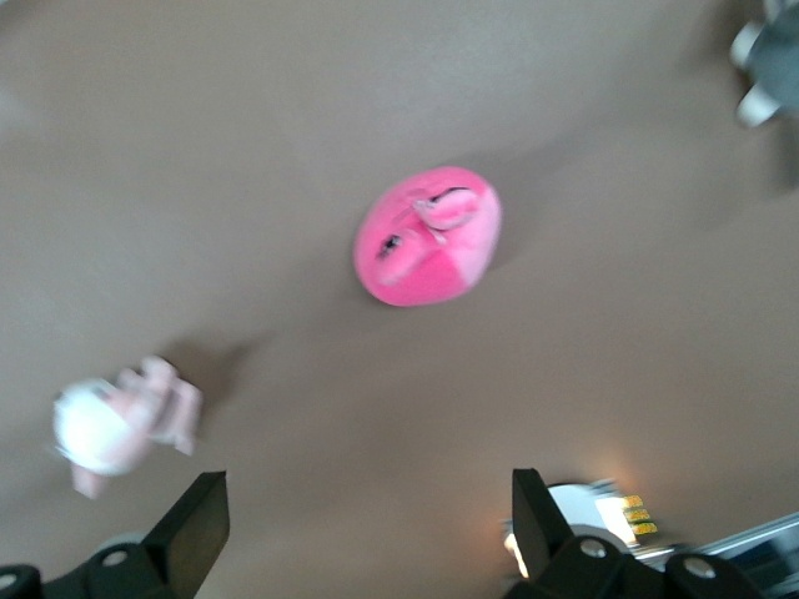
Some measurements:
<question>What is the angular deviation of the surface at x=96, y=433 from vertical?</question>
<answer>55 degrees</answer>
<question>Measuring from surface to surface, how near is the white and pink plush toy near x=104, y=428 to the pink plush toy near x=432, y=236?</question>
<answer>0.299 metres</answer>
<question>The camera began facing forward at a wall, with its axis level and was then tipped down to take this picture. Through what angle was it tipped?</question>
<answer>73 degrees</answer>
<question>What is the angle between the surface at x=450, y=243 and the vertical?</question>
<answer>70 degrees</answer>
